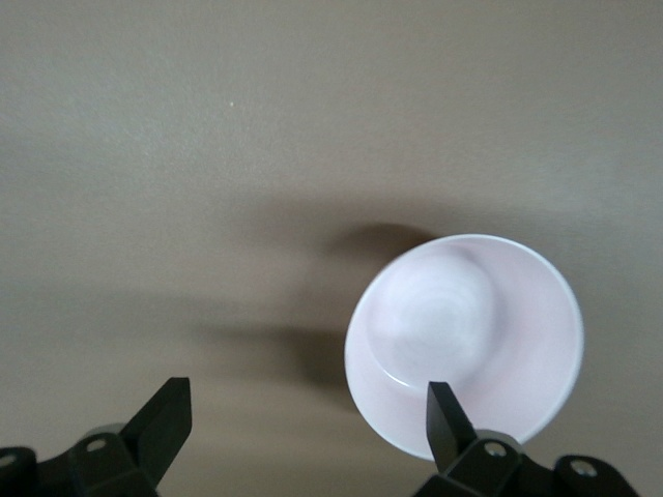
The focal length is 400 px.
**Am I, at my fingertips, closer than 7 centimeters to the white bowl at (472, 313)? Answer in JSON.**
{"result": false}

